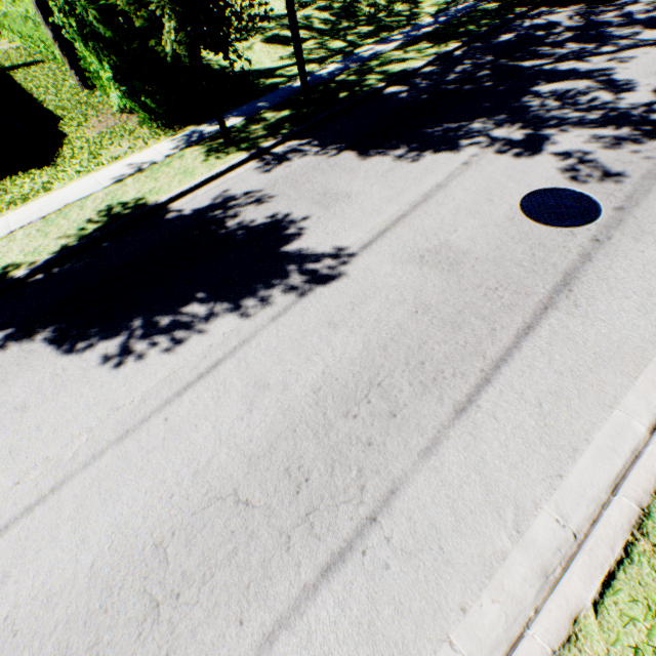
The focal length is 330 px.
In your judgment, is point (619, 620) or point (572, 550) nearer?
point (619, 620)

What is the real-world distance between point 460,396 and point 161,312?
460 centimetres

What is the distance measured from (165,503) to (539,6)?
18766 millimetres

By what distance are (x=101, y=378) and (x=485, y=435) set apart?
16.4 feet

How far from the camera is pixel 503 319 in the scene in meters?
4.21

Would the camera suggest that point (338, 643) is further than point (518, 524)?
No

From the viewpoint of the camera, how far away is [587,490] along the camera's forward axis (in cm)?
299

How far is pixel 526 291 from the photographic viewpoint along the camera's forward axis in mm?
4422

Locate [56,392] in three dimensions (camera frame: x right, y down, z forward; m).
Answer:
(-3.83, 0.91, 4.64)

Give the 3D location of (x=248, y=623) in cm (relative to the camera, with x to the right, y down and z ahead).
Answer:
(-68, 252, 279)

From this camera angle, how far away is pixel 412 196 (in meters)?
6.13

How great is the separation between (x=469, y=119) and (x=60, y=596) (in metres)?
10.4

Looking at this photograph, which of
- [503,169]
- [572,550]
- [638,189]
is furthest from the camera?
[503,169]

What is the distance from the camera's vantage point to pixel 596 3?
37.0ft

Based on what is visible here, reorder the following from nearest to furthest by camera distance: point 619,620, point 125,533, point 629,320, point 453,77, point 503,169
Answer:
point 619,620
point 125,533
point 629,320
point 503,169
point 453,77

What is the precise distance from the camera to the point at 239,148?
332 inches

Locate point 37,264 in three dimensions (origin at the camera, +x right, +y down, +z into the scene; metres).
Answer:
(-5.81, -1.26, 6.56)

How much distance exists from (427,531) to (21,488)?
15.1 feet

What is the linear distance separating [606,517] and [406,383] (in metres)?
2.04

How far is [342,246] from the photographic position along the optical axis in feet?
18.3

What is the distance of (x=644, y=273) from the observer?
427 centimetres

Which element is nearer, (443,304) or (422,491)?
(422,491)

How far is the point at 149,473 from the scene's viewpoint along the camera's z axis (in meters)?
3.71
